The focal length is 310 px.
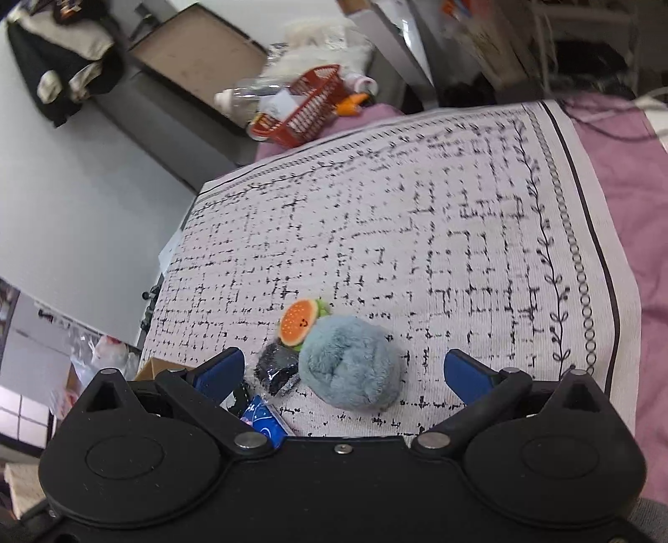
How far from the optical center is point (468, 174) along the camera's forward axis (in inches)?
13.14

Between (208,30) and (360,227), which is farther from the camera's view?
(208,30)

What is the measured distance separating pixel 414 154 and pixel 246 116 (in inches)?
19.56

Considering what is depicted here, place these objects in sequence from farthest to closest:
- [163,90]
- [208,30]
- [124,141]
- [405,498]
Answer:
1. [124,141]
2. [208,30]
3. [163,90]
4. [405,498]

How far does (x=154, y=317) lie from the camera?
1.747ft

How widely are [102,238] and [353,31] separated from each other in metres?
1.304

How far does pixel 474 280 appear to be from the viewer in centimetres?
27.4

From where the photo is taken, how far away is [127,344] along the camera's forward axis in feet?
4.005

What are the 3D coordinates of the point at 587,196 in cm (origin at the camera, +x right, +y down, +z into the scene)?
(26.0, -8.4, 24.9)

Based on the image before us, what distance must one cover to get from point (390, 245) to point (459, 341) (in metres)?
0.132

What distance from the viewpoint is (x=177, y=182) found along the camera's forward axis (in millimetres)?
1460

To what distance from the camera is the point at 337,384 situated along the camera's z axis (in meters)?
0.233

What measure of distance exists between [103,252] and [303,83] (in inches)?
46.12

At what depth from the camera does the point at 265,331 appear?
1.267ft

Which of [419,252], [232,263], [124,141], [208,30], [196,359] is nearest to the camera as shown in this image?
[419,252]

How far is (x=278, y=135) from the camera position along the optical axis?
524 mm

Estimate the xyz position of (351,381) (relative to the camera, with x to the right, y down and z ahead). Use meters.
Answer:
(0.006, 0.080, 0.229)

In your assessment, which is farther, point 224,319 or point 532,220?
point 224,319

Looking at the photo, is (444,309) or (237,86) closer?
(444,309)

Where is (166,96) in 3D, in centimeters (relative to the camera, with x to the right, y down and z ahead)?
(-42.2, -42.9, 56.8)

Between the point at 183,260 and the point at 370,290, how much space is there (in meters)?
0.414

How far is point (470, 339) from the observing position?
0.252 meters

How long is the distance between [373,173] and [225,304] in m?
0.287
